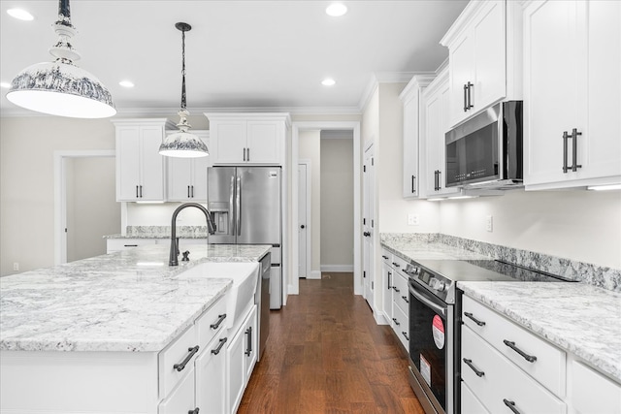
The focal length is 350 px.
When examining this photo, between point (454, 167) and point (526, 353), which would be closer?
point (526, 353)

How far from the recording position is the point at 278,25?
287 cm

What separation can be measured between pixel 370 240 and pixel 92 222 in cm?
546

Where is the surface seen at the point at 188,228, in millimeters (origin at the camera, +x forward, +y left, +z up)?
(5164, 1805, -316)

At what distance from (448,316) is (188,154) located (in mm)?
2277

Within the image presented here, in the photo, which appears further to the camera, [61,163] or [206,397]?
[61,163]

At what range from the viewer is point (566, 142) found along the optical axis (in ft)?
4.64

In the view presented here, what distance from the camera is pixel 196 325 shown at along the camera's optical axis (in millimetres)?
1338

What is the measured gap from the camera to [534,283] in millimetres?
1722

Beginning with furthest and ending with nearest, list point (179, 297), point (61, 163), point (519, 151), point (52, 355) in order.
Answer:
point (61, 163) > point (519, 151) > point (179, 297) > point (52, 355)

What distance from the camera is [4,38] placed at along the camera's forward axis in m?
3.09

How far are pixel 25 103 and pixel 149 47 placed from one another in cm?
210

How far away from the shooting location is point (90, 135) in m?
5.29

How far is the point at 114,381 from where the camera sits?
101cm

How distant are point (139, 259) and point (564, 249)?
8.75 feet

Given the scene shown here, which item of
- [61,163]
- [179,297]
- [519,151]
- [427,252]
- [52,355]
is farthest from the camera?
[61,163]

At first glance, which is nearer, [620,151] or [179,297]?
[620,151]

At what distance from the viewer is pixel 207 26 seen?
2883 mm

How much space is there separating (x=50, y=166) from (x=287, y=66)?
13.6 feet

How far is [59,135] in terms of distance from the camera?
5305 mm

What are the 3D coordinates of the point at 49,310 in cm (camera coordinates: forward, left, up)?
(125, 94, -37)

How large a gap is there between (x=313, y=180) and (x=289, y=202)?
4.81 feet

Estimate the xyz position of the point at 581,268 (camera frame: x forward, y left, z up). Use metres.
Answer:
(1.76, -1.37, -0.31)
